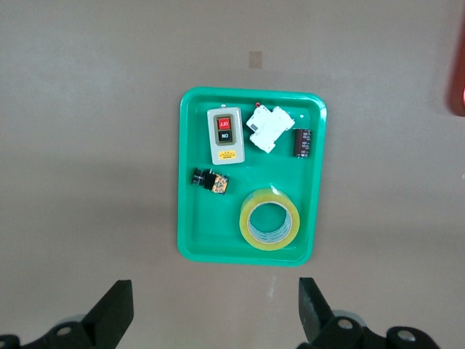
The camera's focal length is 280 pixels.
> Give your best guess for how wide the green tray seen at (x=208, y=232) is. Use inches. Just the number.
10.3
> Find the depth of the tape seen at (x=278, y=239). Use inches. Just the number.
20.7
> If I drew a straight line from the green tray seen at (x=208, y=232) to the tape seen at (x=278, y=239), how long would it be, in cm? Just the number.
14.2
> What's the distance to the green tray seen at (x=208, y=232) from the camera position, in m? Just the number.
0.571
